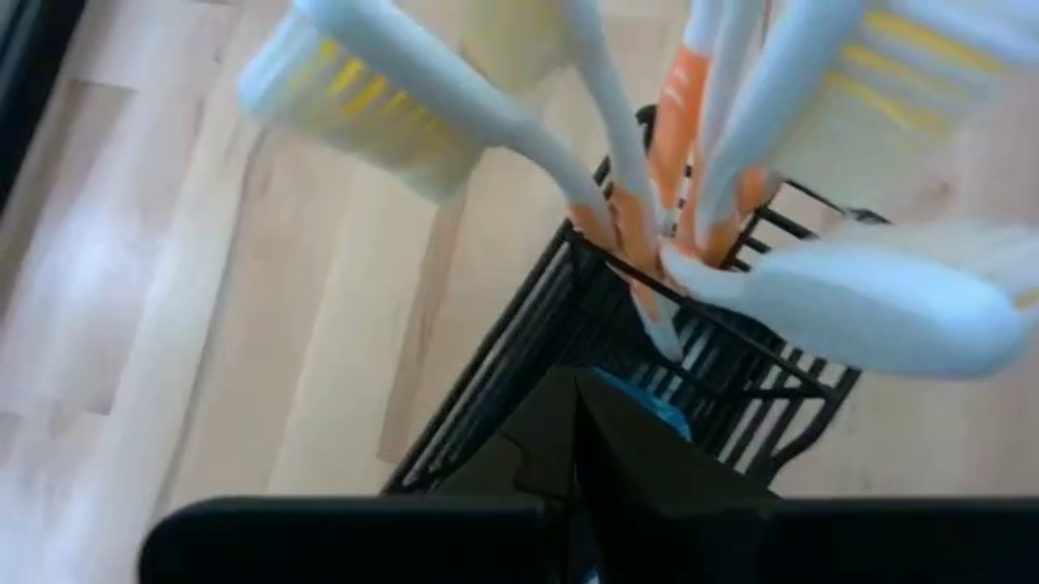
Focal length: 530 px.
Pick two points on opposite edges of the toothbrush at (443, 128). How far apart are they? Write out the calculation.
True size: about 1.6 cm
Endpoints: (417, 185), (472, 69)
Apparent size = sqrt((472 - 417)^2 + (185 - 69)^2) = 128 px
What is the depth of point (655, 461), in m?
0.067
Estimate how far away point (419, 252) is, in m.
0.237
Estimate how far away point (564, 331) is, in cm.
21.3
